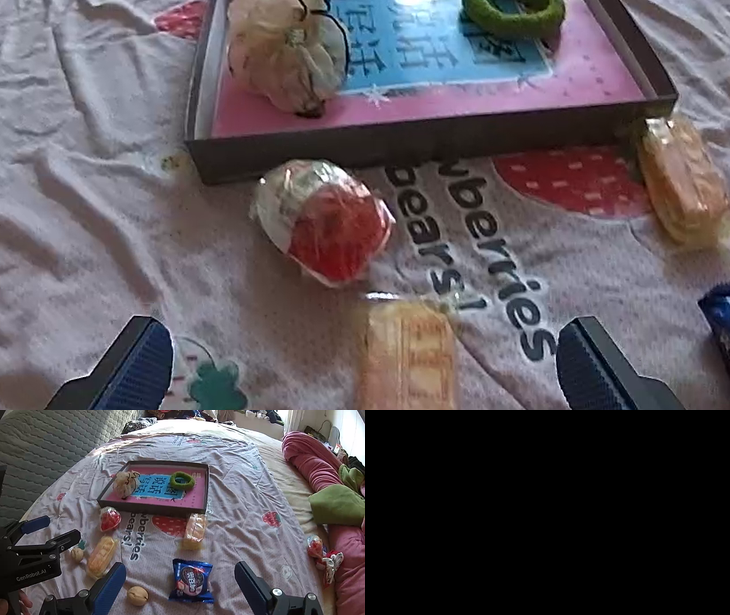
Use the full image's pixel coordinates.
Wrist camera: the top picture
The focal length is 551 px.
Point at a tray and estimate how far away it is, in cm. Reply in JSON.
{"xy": [432, 148], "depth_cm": 31.9}
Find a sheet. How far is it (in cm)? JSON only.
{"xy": [23, 188], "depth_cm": 31.1}
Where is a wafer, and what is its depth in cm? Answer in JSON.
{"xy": [410, 401], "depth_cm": 20.3}
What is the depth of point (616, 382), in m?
0.09
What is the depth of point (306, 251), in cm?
25.2
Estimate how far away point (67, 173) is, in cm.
31.9
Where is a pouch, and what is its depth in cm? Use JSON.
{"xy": [285, 50], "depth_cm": 33.8}
